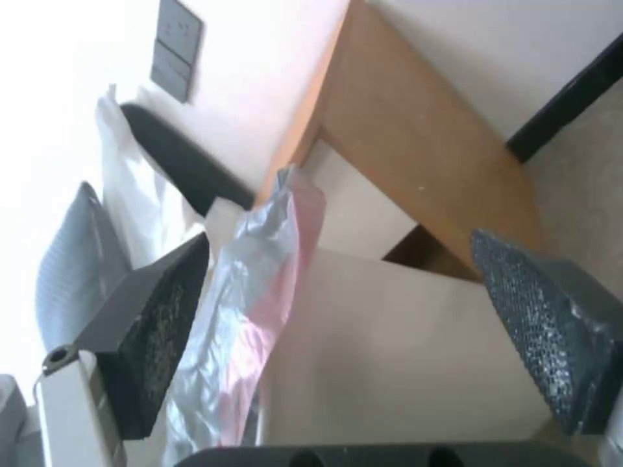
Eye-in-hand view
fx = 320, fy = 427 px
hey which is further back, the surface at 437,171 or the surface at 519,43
The farther one is the surface at 519,43.
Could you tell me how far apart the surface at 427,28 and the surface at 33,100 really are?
Best guess: 105.0 cm.
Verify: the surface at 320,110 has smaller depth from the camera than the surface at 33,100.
yes
